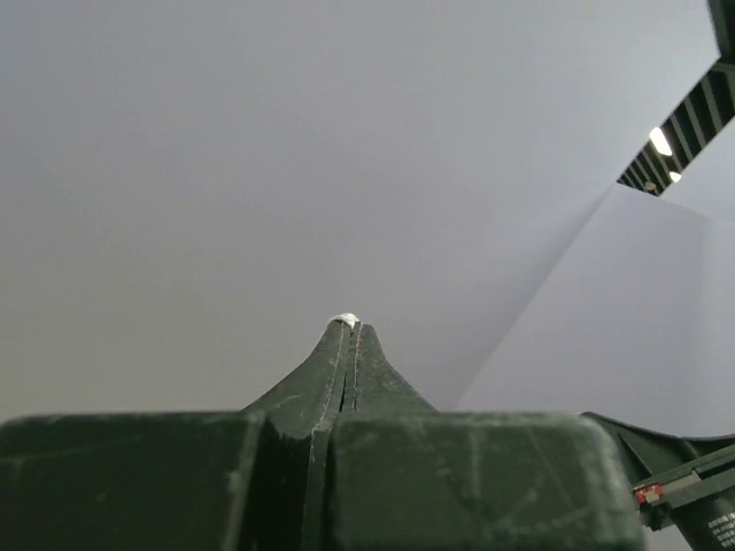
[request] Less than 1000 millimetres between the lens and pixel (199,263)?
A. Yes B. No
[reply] A.
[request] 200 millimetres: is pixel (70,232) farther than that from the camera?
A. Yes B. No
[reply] A.
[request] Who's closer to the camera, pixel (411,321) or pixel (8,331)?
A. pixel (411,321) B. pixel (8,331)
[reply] B.
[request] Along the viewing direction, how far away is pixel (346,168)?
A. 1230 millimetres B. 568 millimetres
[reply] B.
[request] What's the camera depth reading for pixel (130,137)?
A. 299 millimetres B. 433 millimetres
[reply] B.
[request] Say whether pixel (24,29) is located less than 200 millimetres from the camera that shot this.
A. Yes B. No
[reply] B.
